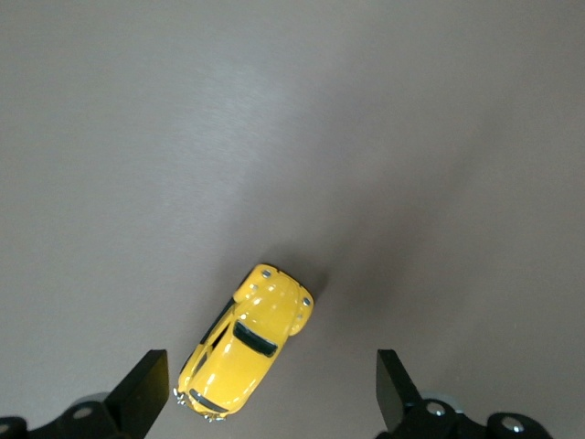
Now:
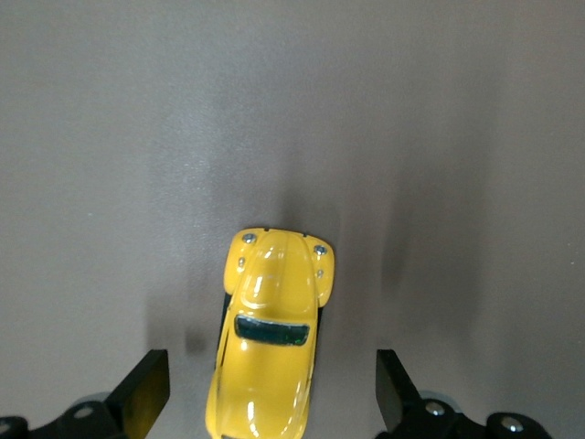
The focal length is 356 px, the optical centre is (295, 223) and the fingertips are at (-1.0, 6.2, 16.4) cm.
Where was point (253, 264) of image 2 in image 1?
[262, 292]
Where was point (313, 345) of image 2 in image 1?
[274, 360]
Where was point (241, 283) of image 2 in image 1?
[249, 300]
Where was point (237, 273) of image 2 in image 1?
[248, 293]
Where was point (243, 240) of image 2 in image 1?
[261, 273]
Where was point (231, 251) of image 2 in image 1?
[250, 276]
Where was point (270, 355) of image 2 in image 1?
[247, 355]
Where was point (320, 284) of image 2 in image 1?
[296, 322]
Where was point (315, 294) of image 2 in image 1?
[291, 326]
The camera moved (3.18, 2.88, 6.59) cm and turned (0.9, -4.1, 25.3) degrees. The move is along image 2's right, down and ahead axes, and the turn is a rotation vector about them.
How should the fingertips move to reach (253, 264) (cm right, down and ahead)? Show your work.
In image 1: (262, 292)
Lens distortion: small
With the camera's turn undone = (262, 292) rotated by (-0.9, 4.1, -25.3) degrees = (321, 300)
Disparity in x = 321 - 253 = 68 px
Pixels from centre = 321 - 295 = 26 px
Depth = (focal length · move right - pixels from centre · move ahead) / disparity = (356 · 3.18 - 26 · 6.59) / 68 = (1132.08 - 171.34) / 68 = 960.74 / 68 = 14.1 cm
Right of the camera = (x - centre x) · depth / focal length = (253 - 295) · 14.1 / 356 = -1.7 cm
Down from the camera = (y - centre y) · depth / focal length = (264 - 223) · 14.1 / 356 = 1.6 cm
Offset = (right, down, depth) - fingertips = (-1.7, 1.6, 14.1) - (-1.0, 6.2, 16.4) = (-0.7, -4.6, -2.3) cm
If I closed now, would that point be between the fingertips? no
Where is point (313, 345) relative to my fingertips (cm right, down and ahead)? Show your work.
In image 1: (274, 360)
Lens distortion: small
With the camera's turn undone = (274, 360) rotated by (-0.9, 4.1, -25.3) degrees = (361, 357)
Disparity in x = 361 - 313 = 48 px
Pixels from centre = 361 - 295 = 66 px
Depth = (focal length · move right - pixels from centre · move ahead) / disparity = (356 · 3.18 - 66 · 6.59) / 48 = (1132.08 - 434.94) / 48 = 697.14 / 48 = 14.5 cm
Right of the camera = (x - centre x) · depth / focal length = (313 - 295) · 14.5 / 356 = 0.7 cm
Down from the camera = (y - centre y) · depth / focal length = (345 - 223) · 14.5 / 356 = 5.0 cm
Offset = (right, down, depth) - fingertips = (0.7, 5.0, 14.5) - (-1.0, 6.2, 16.4) = (1.7, -1.2, -1.9) cm
If I closed now, would that point be between the fingertips? maybe
